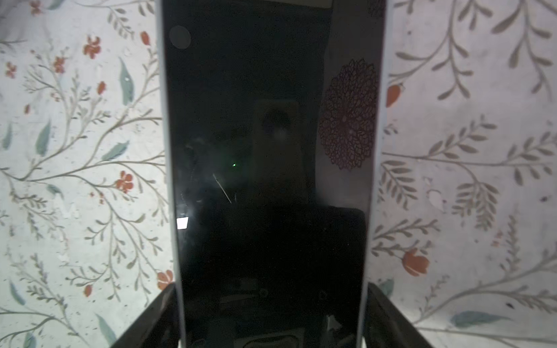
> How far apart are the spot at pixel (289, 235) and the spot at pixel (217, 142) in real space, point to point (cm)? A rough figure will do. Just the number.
4
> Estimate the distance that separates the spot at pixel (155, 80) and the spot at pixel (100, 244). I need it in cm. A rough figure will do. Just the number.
12
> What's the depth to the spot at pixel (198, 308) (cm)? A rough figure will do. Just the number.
8
